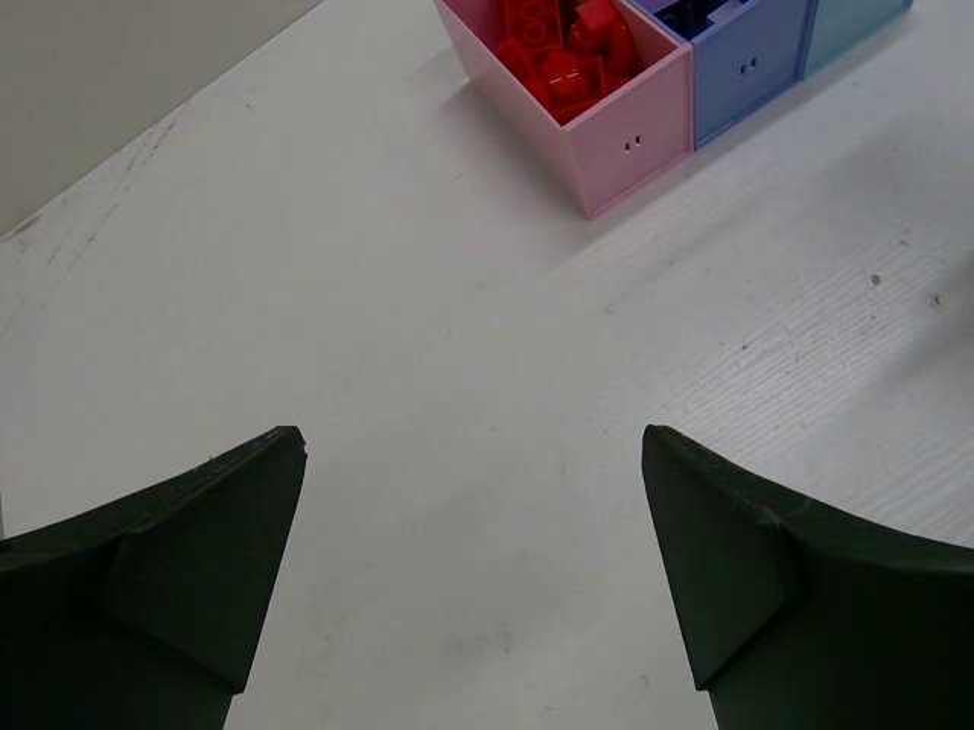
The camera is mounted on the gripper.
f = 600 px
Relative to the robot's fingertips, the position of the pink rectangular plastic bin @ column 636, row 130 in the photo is higher.
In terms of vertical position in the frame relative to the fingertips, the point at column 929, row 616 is further down.
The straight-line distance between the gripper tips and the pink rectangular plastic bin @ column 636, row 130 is 235mm.
